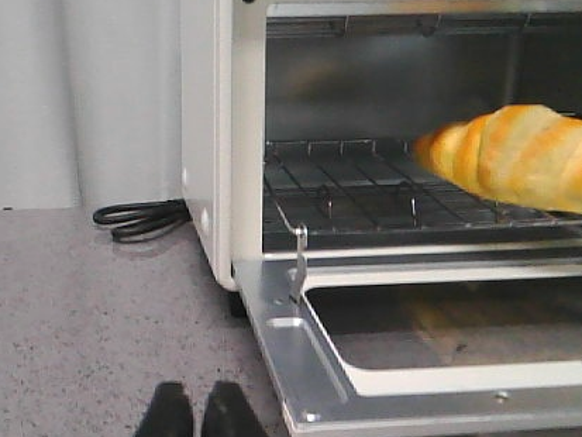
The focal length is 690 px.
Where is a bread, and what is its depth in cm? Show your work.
Pixel: (543, 158)
Edge pixels: (526, 206), (544, 108)
Apparent size = sqrt((544 - 526)^2 + (206 - 108)^2) = 100 px
Physical size ≈ 5.5 cm
Depth = focal length * physical size / apparent size = 690 * 5.5 / 100 = 38.0 cm
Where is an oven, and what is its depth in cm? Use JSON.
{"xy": [219, 109], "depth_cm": 36.6}
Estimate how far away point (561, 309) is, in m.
0.423
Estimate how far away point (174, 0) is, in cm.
61.6
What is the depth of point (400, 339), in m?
0.391
